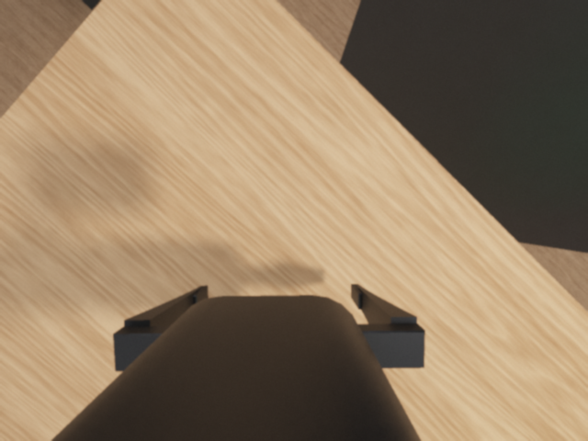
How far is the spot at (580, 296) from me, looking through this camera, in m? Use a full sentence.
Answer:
Along the camera's viewing axis, the spot at (580, 296) is 1.146 m out.
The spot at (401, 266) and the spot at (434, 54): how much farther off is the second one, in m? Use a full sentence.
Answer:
The depth gap between the spot at (401, 266) and the farther spot at (434, 54) is 0.315 m.
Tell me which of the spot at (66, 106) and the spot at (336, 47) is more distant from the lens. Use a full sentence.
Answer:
Comparing the spot at (66, 106) with the spot at (336, 47), the object at greater depth is the spot at (336, 47).
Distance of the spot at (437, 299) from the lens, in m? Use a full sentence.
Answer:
The estimated depth of the spot at (437, 299) from the camera is 0.172 m.
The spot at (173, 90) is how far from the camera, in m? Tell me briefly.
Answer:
The spot at (173, 90) sits 0.160 m from the camera.
